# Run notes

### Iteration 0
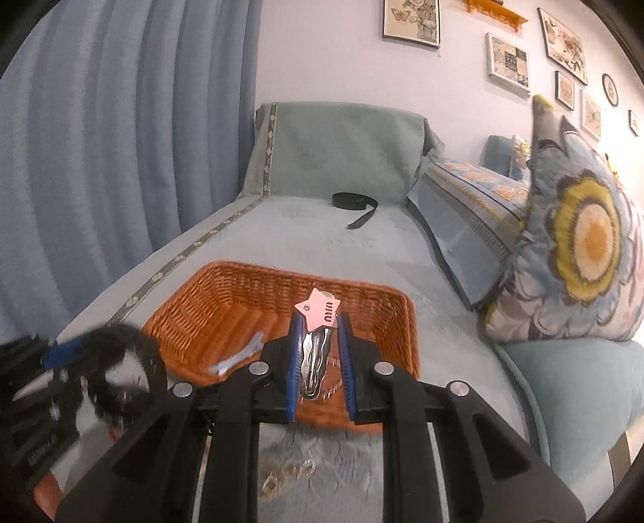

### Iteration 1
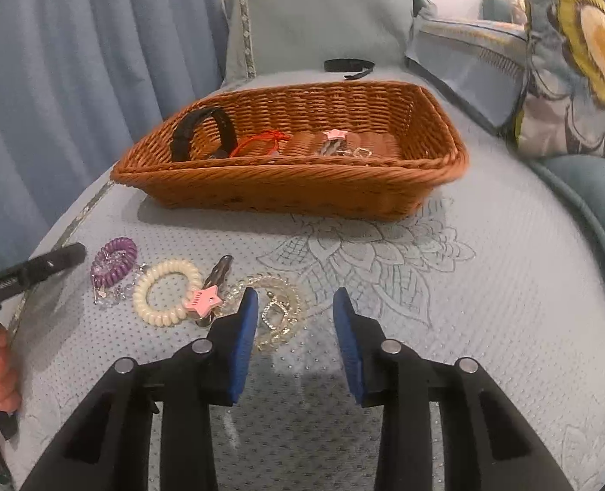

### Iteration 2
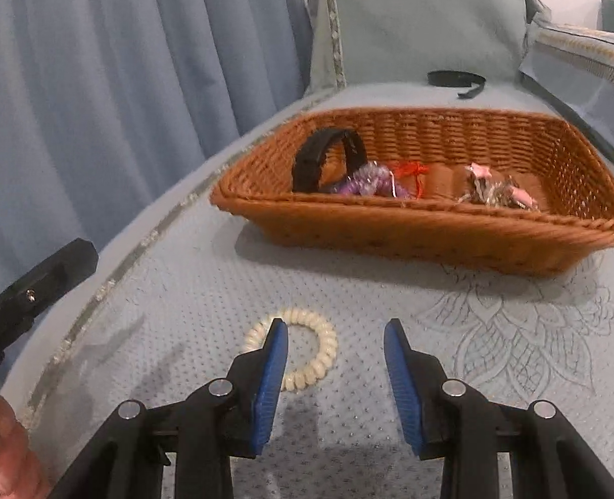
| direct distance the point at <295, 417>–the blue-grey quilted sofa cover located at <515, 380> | 11.5 centimetres |
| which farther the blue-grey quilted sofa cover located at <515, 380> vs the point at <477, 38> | the point at <477, 38> |
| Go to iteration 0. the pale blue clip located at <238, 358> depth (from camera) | 25.5 centimetres |
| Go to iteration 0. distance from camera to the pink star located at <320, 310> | 12.5 centimetres |
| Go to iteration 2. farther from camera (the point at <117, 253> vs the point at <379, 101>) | the point at <379, 101> |
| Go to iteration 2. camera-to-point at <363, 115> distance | 30.7 centimetres |
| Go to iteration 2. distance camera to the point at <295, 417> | 14.2 centimetres |
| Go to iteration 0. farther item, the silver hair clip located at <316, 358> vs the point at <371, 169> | the point at <371, 169> |
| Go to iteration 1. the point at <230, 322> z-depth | 9.4 centimetres |
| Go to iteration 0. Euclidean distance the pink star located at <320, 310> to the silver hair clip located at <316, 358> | 2.5 centimetres |
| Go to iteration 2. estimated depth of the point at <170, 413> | 7.2 centimetres |
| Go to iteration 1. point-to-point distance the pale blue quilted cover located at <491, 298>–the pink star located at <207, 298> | 17.6 centimetres |
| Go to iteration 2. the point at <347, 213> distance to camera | 16.5 centimetres |
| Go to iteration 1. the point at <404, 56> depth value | 76.6 centimetres |
